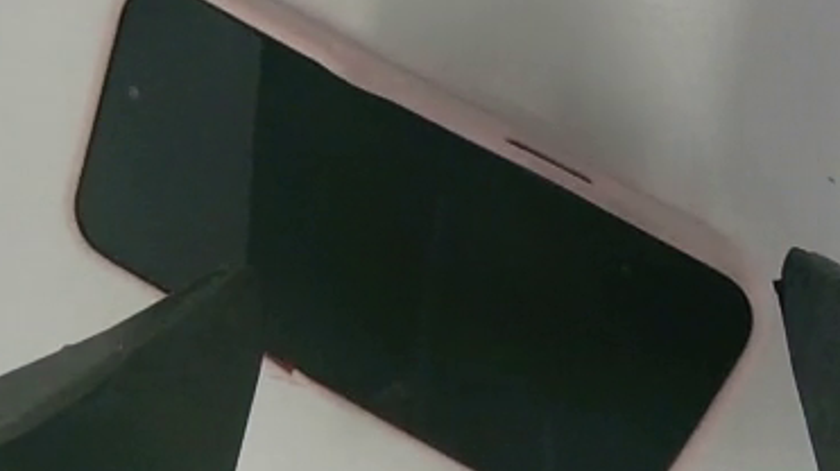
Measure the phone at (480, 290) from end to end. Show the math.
Real span ≈ 14.4 cm
Edge pixels: (103, 85), (705, 413)
Apparent span = √((705 − 103)² + (413 − 85)²) = 686 px
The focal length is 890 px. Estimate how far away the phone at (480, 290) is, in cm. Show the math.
Distance from the camera = focal length × real span ÷ apparent span = 890 × 14.4 ÷ 686 = 18.7 cm
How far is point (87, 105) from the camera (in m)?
0.204
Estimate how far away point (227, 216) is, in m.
0.190
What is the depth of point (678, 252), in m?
0.166
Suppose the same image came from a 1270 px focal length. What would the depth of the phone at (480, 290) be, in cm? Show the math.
Distance from the camera = focal length × real span ÷ apparent span = 1270 × 14.4 ÷ 686 = 26.7 cm
